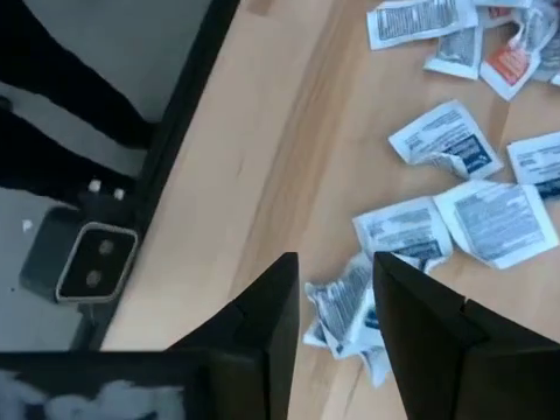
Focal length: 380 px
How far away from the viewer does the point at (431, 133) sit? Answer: Its depth is about 212 mm.
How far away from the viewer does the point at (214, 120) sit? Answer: Its depth is about 251 mm.
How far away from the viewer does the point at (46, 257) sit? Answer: Its depth is about 200 mm.
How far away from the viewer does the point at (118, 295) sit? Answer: Its depth is about 246 mm.
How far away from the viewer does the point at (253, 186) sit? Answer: Its depth is about 237 mm.
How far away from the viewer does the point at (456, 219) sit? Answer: Its depth is about 199 mm.
